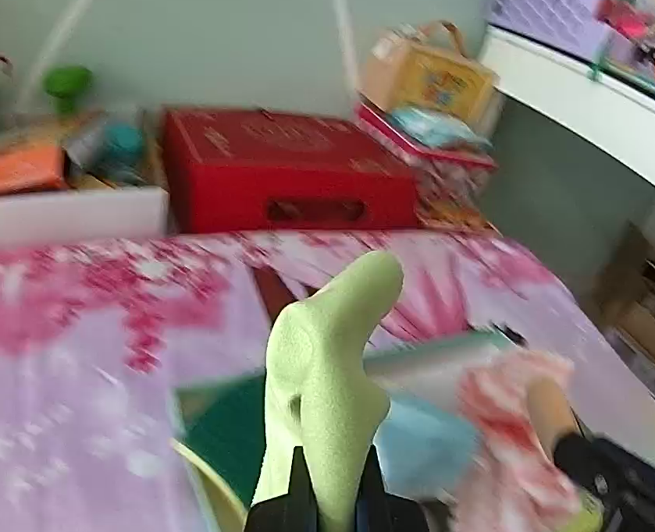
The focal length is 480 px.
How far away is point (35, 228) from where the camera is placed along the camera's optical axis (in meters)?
0.42

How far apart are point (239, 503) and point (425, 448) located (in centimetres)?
10.0

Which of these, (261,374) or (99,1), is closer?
(261,374)

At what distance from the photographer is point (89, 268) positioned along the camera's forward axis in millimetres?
396

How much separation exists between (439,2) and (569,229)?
2.981 ft

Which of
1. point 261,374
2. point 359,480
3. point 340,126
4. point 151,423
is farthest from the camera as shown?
point 340,126

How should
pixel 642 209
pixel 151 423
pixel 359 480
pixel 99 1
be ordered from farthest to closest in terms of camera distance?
pixel 642 209 → pixel 99 1 → pixel 151 423 → pixel 359 480

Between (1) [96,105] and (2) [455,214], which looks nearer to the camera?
(1) [96,105]

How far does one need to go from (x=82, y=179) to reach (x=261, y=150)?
23.1cm

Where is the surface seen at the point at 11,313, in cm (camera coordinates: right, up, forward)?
(-25.5, -2.9, 32.5)

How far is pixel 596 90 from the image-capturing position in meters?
0.63

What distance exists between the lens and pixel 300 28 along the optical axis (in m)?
0.74

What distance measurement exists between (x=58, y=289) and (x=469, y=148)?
0.68 metres

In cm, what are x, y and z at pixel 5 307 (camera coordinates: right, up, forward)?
(-26.3, -2.4, 32.8)

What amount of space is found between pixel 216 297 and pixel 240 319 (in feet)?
0.11

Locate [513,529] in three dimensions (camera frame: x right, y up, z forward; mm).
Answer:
(106, -144, 225)

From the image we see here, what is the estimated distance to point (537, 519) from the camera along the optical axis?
0.23 meters

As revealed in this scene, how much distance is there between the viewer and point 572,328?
1.696 ft

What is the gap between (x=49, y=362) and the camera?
29.9 cm

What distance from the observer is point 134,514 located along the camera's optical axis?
22.7 cm

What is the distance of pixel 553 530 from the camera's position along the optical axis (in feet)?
0.75

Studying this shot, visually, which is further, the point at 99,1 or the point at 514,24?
the point at 514,24

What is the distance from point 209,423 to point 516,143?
42.88 inches
